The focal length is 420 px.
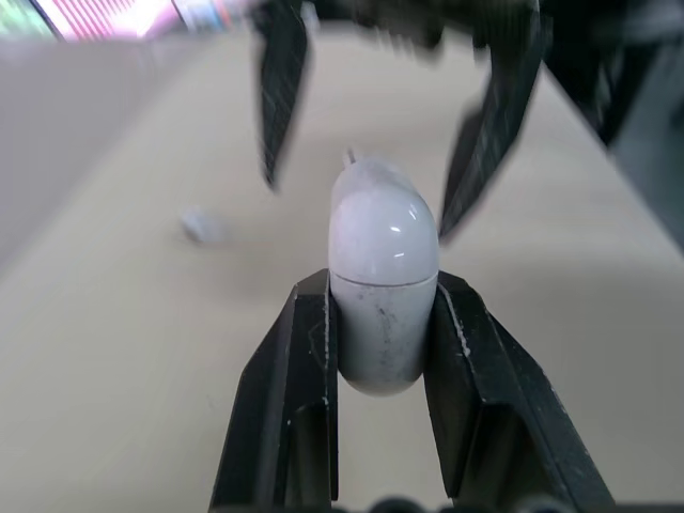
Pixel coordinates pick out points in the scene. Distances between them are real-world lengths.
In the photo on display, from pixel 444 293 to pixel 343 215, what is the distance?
0.91 inches

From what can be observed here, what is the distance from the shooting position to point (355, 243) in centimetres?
7.3

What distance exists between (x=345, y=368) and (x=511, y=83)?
0.094 metres

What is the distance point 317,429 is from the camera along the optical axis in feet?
0.200

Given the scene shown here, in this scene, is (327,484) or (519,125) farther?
(519,125)

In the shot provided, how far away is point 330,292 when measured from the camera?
7.8cm

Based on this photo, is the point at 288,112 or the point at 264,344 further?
the point at 288,112

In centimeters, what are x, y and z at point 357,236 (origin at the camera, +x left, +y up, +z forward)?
(-0.2, 0.3, 7.3)

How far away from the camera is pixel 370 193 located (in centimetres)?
7.7

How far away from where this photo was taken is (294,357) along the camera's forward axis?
0.064 metres

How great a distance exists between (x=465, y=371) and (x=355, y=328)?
2.1 cm

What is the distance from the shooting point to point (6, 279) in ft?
0.746

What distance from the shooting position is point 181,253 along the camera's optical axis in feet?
0.786

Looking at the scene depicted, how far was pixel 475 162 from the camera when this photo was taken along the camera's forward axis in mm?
122

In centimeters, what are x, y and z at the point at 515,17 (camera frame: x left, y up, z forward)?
(-5.0, 7.0, 12.1)

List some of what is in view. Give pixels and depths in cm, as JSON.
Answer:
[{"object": "earbud", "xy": [199, 224], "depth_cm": 25.5}]

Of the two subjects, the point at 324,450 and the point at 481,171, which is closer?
the point at 324,450
